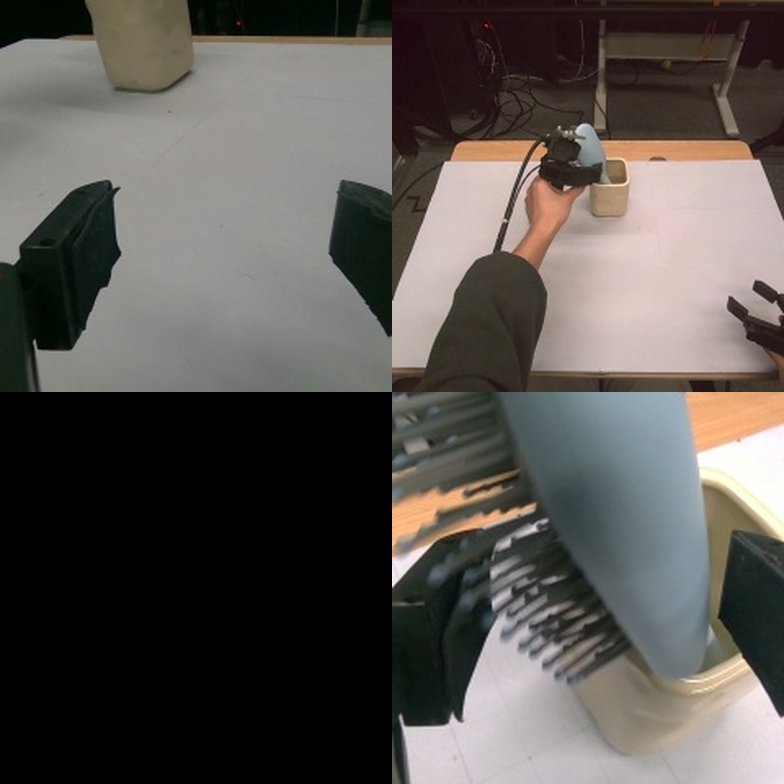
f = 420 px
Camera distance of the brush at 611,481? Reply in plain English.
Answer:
The camera is separated from the brush at 611,481 by 3.0 inches.
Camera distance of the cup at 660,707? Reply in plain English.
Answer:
The camera is separated from the cup at 660,707 by 5.4 inches.
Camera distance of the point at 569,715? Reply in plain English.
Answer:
The camera is separated from the point at 569,715 by 8.7 inches.
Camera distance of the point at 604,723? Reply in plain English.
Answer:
The camera is separated from the point at 604,723 by 7.7 inches.
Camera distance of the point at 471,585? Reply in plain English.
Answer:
The camera is separated from the point at 471,585 by 3.5 inches.
